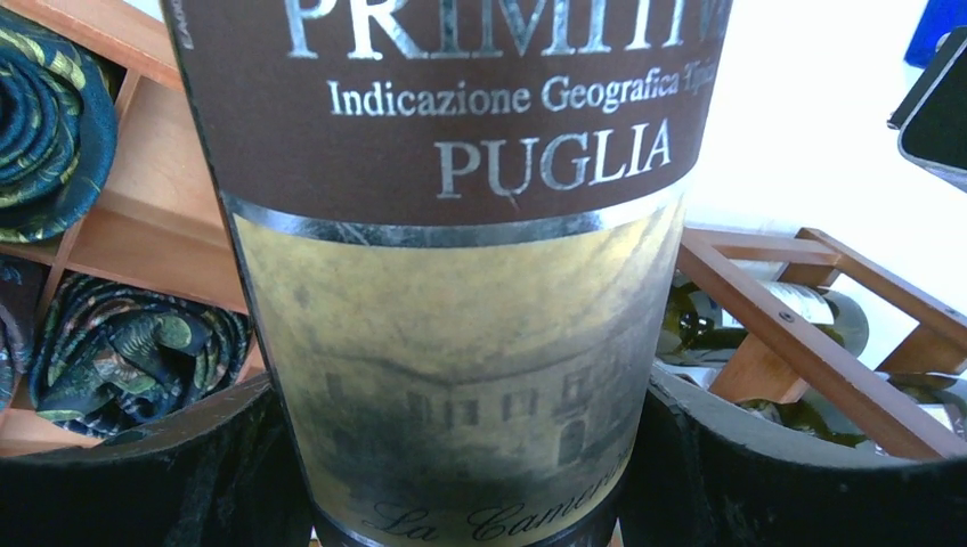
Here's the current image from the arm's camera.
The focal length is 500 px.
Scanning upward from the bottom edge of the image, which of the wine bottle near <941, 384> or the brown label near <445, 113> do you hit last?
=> the brown label
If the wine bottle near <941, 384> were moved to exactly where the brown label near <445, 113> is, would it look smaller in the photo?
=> no
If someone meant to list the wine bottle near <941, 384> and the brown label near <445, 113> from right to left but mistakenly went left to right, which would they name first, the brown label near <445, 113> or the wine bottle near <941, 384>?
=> the brown label
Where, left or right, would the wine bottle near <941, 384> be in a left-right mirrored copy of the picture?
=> left
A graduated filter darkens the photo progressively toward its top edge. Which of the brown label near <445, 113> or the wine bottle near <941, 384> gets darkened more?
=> the brown label
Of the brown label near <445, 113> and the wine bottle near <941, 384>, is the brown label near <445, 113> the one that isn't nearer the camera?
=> no
